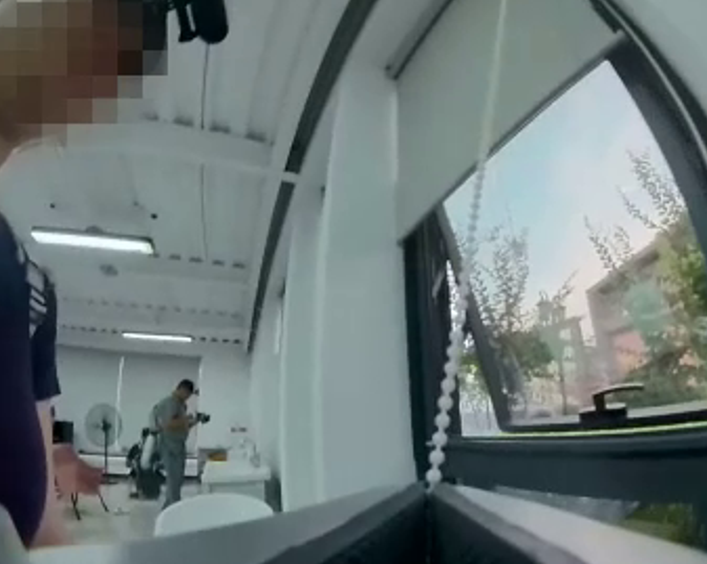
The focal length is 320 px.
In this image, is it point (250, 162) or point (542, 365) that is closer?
point (542, 365)

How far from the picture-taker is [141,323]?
4740 mm

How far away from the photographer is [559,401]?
605 millimetres

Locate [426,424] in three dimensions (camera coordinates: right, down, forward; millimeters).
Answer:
(176, 363, 736)

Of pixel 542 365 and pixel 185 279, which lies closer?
pixel 542 365

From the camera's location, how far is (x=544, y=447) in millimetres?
415

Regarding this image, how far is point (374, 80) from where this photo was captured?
1238 millimetres

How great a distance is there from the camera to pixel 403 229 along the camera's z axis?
36.94 inches

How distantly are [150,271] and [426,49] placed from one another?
3552 mm

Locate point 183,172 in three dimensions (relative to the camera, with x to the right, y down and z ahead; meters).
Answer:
(-1.297, -0.831, 2.365)

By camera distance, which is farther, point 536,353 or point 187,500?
point 187,500

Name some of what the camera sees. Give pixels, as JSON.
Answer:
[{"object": "white roller blind", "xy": [496, 61]}]

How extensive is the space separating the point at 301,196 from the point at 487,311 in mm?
1555

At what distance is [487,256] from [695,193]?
59.2 cm

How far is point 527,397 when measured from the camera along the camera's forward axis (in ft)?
2.274

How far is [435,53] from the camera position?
3.232 ft

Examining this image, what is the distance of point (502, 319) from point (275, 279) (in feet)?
9.625

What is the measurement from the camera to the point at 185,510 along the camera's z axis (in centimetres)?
162.1
